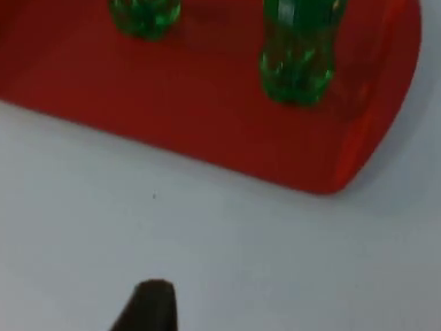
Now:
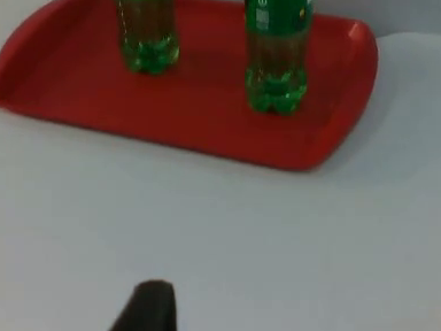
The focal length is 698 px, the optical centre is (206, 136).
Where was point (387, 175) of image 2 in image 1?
[427, 198]
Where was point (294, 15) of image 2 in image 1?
[326, 9]
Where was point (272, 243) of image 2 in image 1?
[288, 295]
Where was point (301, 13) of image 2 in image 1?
[335, 4]
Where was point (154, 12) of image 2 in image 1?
out of view
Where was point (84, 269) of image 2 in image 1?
[69, 326]
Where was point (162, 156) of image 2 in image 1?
[160, 162]
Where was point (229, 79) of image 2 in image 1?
[240, 48]
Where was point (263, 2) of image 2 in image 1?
out of view
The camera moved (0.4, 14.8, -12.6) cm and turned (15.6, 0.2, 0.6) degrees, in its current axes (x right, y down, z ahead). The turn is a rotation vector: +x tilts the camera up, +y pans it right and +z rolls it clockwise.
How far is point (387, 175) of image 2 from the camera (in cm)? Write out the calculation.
In image 1: (427, 198)
Lens distortion: small
Corrected for the turn = (427, 198) rotated by (-15.6, -0.2, -0.6) degrees = (440, 397)
Shift in y = 397 − 175 = 222 px
Pixels from centre = 397 − 136 = 261 px
Depth = (focal length × move down − pixels from centre × move ahead) / shift = (698 × 14.8 − 261 × (-12.6)) / 222 = (10330.4 − (-3288.6)) / 222 = 13619 / 222 = 61.3 cm
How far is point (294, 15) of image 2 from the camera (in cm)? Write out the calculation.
In image 1: (326, 9)
Lens distortion: small
Corrected for the turn = (326, 9) rotated by (-15.6, -0.2, -0.6) degrees = (322, 199)
Shift in y = 199 − 15 = 184 px
Pixels from centre = 199 − 136 = 63 px
Depth = (focal length × move down − pixels from centre × move ahead) / shift = (698 × 14.8 − 63 × (-12.6)) / 184 = (10330.4 − (-793.8)) / 184 = 11124.2 / 184 = 60.5 cm
